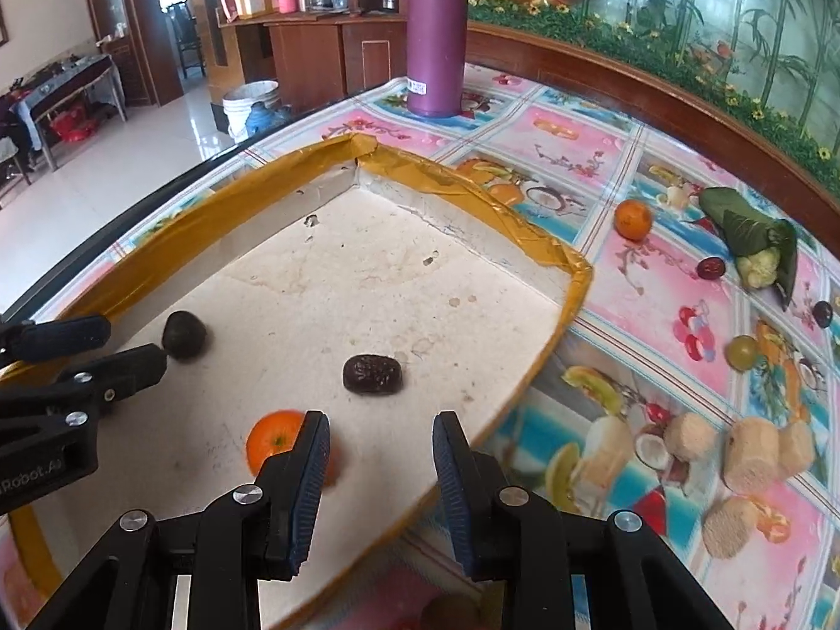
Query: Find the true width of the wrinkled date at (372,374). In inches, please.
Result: 0.7
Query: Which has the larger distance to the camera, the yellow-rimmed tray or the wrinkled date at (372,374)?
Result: yellow-rimmed tray
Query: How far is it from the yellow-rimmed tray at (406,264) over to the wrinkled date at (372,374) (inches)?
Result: 3.4
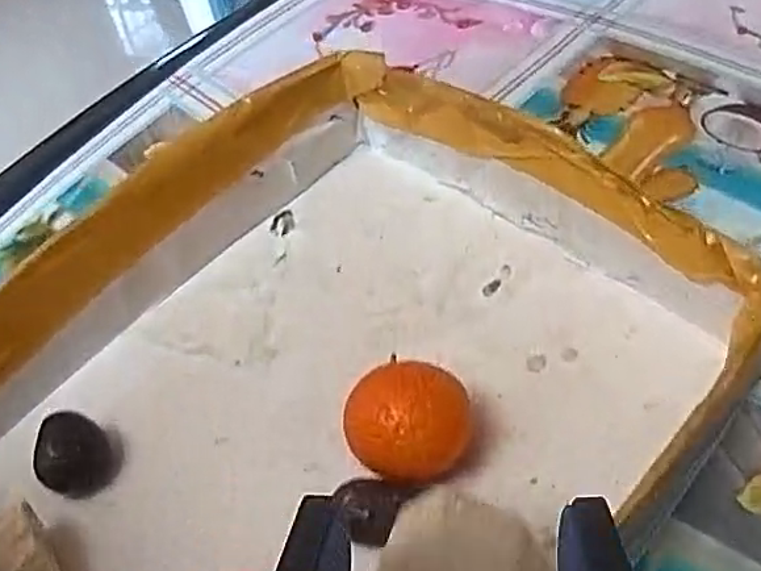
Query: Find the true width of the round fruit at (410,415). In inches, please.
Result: 1.3
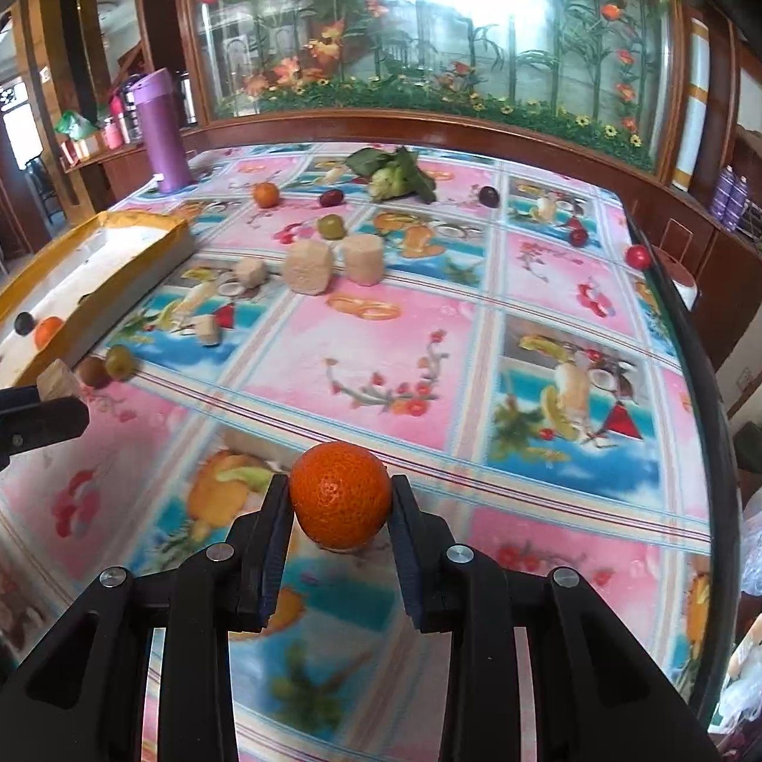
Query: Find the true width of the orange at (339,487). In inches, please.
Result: 1.2
